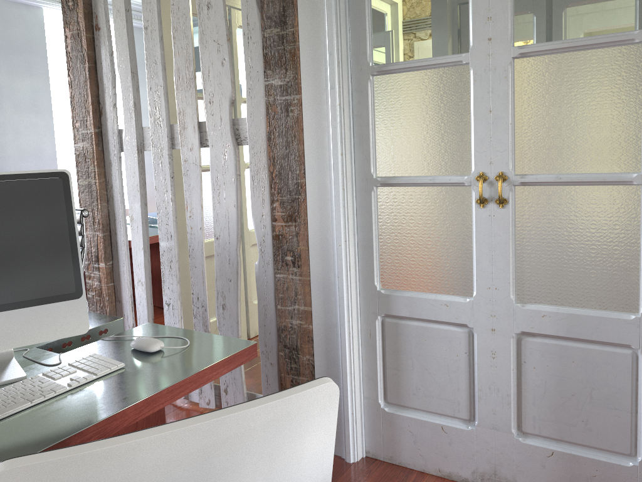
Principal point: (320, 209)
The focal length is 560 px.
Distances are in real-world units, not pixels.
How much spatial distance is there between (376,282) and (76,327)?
1125 mm

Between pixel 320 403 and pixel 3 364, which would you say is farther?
pixel 3 364

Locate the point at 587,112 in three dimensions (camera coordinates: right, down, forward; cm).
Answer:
(82, -30, 170)

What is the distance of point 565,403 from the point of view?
183 cm

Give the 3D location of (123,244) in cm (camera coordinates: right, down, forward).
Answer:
(-103, 18, 289)

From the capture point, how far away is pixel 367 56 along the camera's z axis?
205 centimetres

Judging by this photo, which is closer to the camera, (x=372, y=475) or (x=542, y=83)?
(x=542, y=83)

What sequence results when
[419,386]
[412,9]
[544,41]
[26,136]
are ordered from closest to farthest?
[544,41] < [412,9] < [419,386] < [26,136]

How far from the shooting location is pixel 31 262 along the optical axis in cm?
134

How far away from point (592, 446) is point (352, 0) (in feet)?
5.71

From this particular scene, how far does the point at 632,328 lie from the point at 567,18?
97cm

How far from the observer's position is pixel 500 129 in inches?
72.0

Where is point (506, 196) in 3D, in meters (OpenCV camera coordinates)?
(0.62, -0.04, 1.84)

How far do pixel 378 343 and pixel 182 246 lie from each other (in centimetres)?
139

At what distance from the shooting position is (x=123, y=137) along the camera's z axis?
9.17 feet

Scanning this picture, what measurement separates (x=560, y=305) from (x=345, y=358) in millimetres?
818

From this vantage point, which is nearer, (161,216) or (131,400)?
(131,400)

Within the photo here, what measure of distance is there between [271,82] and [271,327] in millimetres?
1048

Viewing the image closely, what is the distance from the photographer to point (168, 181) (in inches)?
105

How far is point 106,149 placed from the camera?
287 cm

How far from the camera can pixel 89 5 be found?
2816mm

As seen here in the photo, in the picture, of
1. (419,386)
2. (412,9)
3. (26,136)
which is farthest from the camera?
(26,136)

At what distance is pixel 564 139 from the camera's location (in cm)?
175
